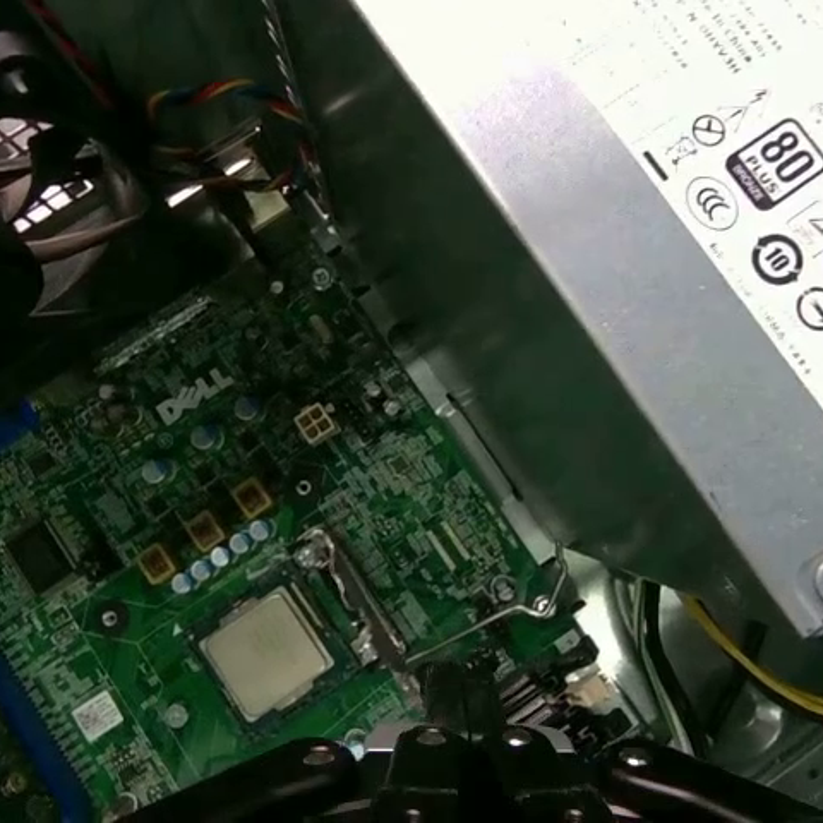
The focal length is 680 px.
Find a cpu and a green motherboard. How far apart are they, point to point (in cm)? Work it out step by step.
Cpu: pixel (266, 654), depth ~ 21.1 cm
Green motherboard: pixel (127, 515), depth ~ 22.1 cm
Gap in the image plane ~ 6.3 cm
Depth gap = 22.1 - 21.1 = 1.0 cm
Total distance = sqrt(gap in the image plane**2 + depth gap**2) = sqrt(6.3**2 + 1.0**2) = 6.4 cm
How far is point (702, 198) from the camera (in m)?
0.09
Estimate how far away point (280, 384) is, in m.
0.23
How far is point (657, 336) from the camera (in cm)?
8.7
